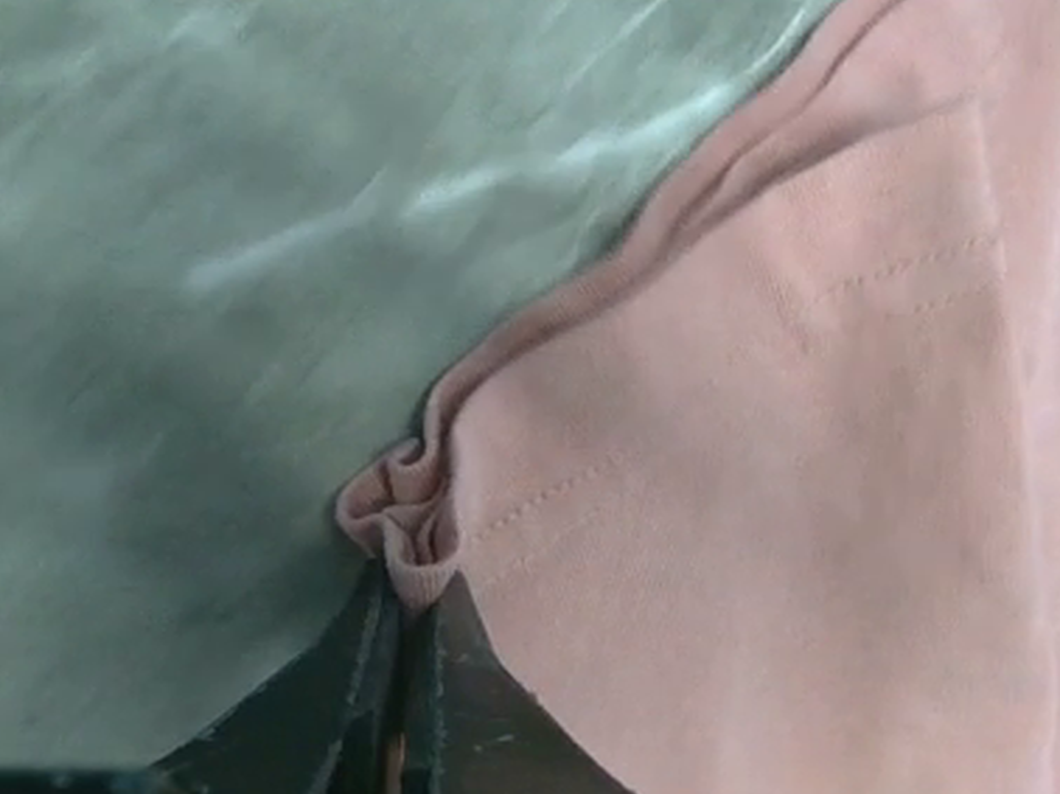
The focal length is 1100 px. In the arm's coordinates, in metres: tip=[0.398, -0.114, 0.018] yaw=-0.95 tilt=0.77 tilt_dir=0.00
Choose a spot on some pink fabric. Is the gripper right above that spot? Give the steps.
Pink fabric: at (918, 481)
Spot straight below the gripper: (405, 579)
Error right in the picture: about 0.093 m
Error up in the picture: about 0.003 m
Picture right, in the arm's axes = (cos(yaw), sin(yaw)) = (cos(-0.95), sin(-0.95)) = (0.582, -0.813)
Picture up, in the arm's axes = (-sin(yaw), cos(yaw)) = (0.813, 0.582)
Move = error right * picture right + error up * picture up = 0.093 * (0.582, -0.813) + 0.003 * (0.813, 0.582) = (0.057, -0.074) m
Goal = tip + move = (0.398, -0.114) + (0.057, -0.074) = (0.455, -0.188) m
Length of the move = sqrt(0.057^2 + (-0.074)^2) = 0.093 m
Lined up (within 0.02 m)? 0.093 >= 0.02, so no
